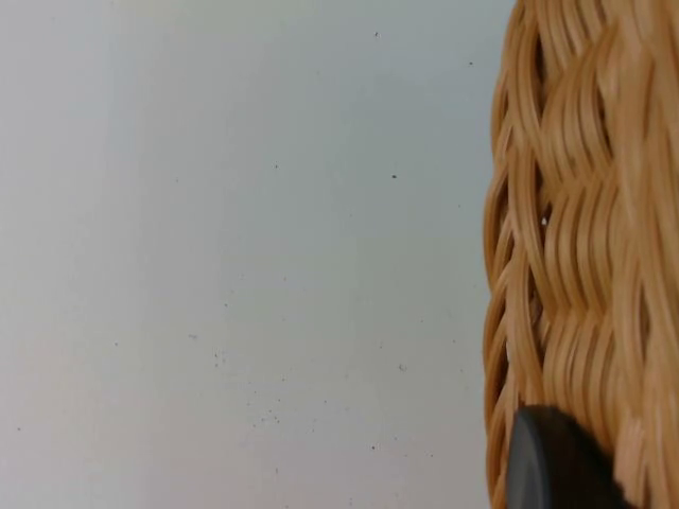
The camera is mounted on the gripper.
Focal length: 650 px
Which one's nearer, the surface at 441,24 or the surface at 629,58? The surface at 629,58
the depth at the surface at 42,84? ~26.4 cm
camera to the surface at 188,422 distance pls ~25.5 cm
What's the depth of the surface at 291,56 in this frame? ~28.2 cm
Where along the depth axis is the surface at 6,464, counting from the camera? ~24.1 cm
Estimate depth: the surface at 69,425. ~24.8 cm
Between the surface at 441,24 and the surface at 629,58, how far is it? ~22.3 cm
